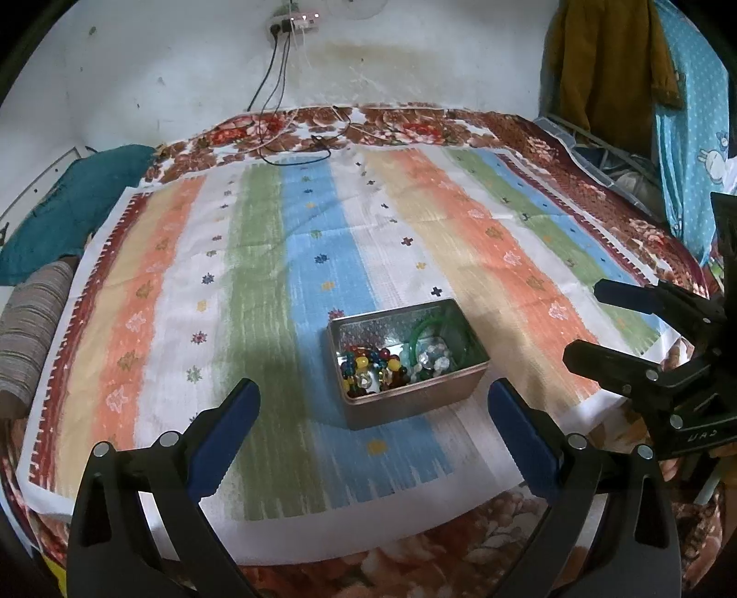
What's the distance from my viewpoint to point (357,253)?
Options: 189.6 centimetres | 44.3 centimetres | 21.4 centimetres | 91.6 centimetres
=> 44.3 centimetres
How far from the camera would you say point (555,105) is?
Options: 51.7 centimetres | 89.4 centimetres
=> 89.4 centimetres
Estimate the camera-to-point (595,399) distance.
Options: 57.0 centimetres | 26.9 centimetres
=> 26.9 centimetres
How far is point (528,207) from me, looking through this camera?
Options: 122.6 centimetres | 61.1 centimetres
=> 61.1 centimetres
